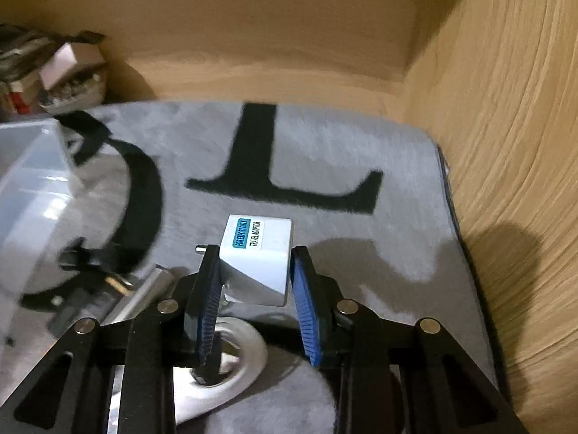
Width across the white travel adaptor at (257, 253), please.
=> 2.8 cm
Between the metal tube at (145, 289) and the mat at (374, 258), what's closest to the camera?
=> The metal tube
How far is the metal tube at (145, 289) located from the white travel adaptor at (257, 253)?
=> 9.2 cm
